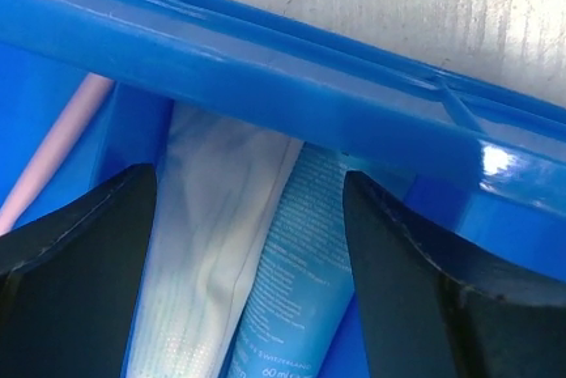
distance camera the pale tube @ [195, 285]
177 mm

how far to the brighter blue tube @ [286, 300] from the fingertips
49 mm

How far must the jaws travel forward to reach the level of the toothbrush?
22 mm

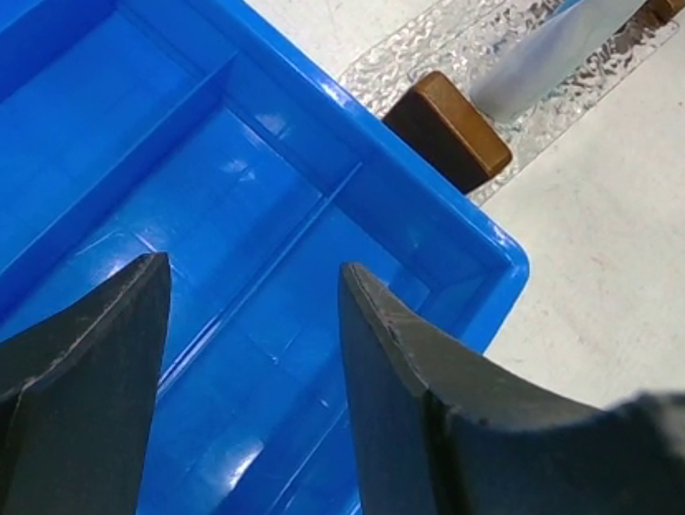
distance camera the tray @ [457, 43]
430 mm

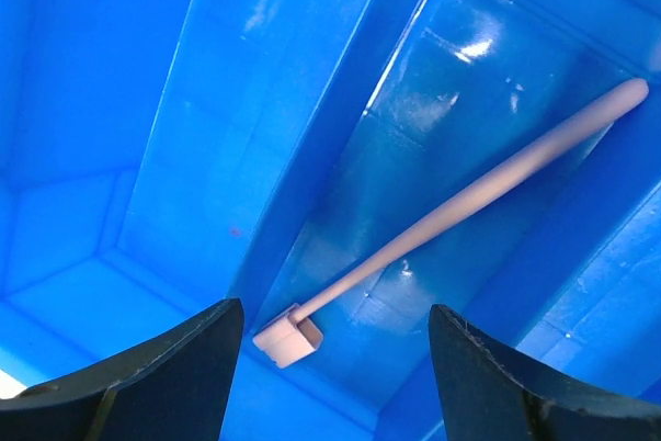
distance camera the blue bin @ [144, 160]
198 mm

